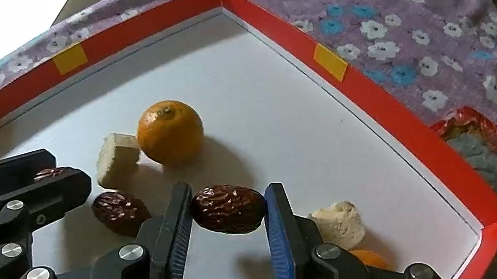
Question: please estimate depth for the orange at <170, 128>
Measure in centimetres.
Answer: 14.7 centimetres

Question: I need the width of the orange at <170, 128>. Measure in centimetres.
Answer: 3.3 centimetres

